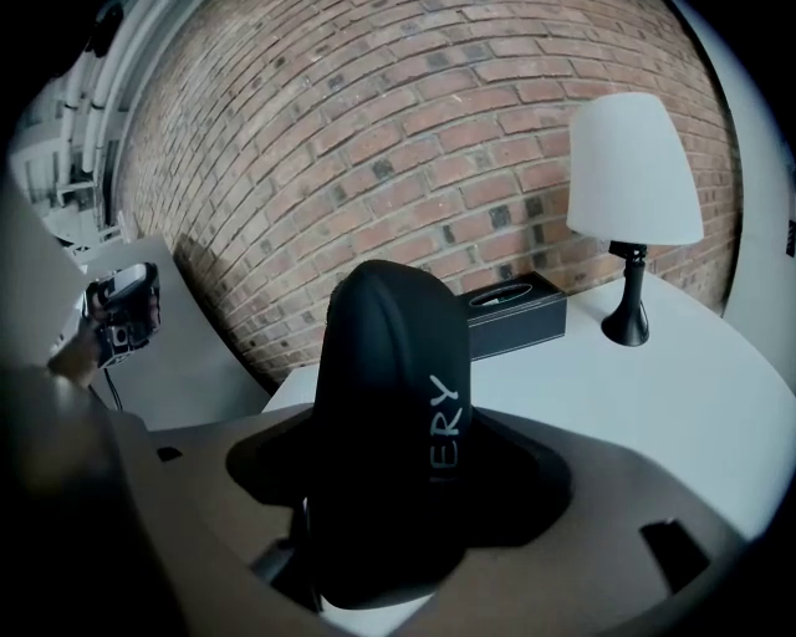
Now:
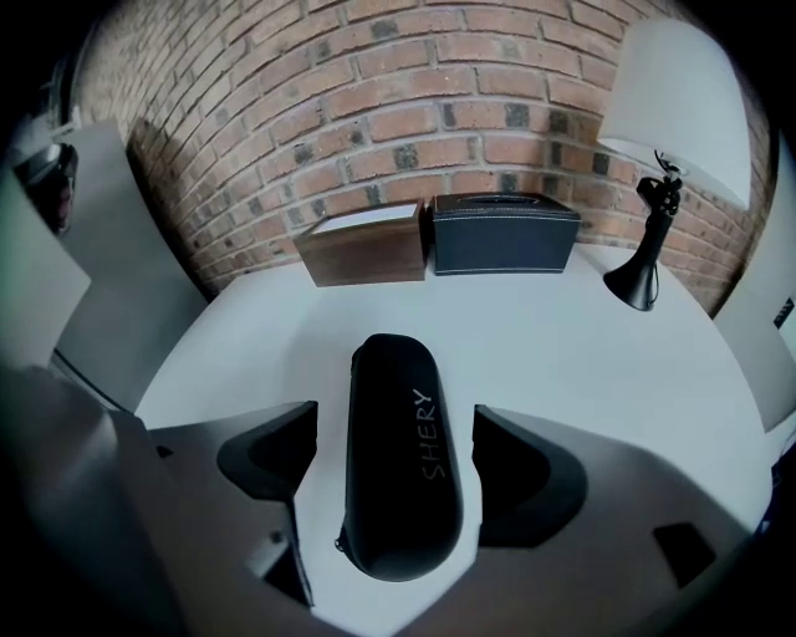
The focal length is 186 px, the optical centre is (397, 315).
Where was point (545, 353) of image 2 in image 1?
[554, 412]
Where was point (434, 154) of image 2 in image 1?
[444, 267]
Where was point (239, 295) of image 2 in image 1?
[299, 384]
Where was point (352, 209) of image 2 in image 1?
hidden
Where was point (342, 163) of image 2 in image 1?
hidden
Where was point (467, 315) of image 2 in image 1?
[493, 394]
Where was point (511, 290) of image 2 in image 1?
[524, 365]
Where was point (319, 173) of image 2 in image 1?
hidden
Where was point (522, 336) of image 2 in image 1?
[536, 403]
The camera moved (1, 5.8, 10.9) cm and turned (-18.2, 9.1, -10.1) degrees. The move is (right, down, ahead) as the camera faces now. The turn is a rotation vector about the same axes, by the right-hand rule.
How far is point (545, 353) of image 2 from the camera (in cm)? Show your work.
Same point in image 1: (554, 412)
Lens distortion: too large to triangulate
Depth: about 16.6 cm
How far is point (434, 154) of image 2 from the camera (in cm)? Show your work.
Same point in image 1: (444, 267)
Lens distortion: too large to triangulate
Depth: about 25.9 cm
